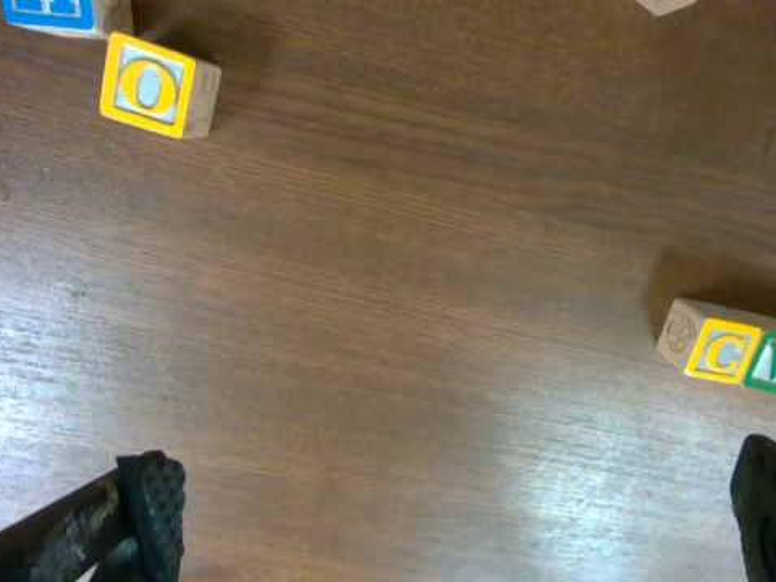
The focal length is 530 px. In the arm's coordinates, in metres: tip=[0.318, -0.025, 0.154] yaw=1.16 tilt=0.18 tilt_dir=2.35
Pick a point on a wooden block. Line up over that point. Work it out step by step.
Wooden block: at (159, 91)
Spot straight below the gripper: (417, 264)
Offset right in the image ≈ -0.097 m
Offset up in the image ≈ 0.075 m
Image right, in the arm's axes = (cos(yaw), sin(yaw)) = (cos(1.16), sin(1.16)) = (0.399, 0.917)
Image up, in the arm's axes = (-sin(yaw), cos(yaw)) = (-0.917, 0.399)
Move = offset right × image right + offset up × image up = -0.097 × (0.399, 0.917) + 0.075 × (-0.917, 0.399) = (-0.107, -0.059) m
New position = tip + move = (0.318, -0.025) + (-0.107, -0.059) = (0.211, -0.084) m
Length of the move = √((-0.107)² + (-0.059)²) = 0.122 m
Lined up before moving (within 0.02 m)? 0.122 ≥ 0.02, so no
